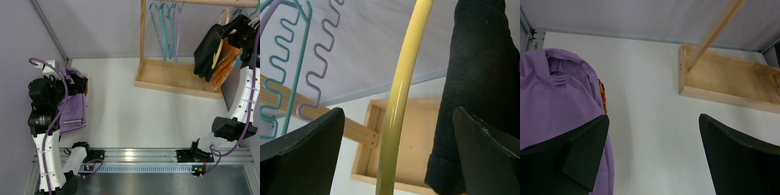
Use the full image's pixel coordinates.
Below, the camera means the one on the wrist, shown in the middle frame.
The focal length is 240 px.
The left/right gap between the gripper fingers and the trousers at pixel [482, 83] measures 73 millimetres to the right.
